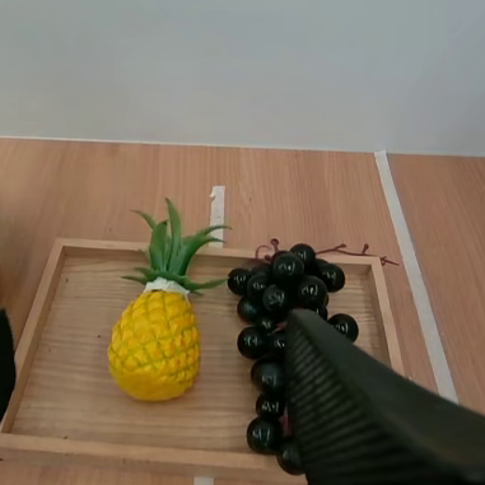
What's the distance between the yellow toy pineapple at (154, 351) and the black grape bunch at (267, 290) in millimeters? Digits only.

88

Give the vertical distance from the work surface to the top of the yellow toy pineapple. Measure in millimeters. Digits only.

69

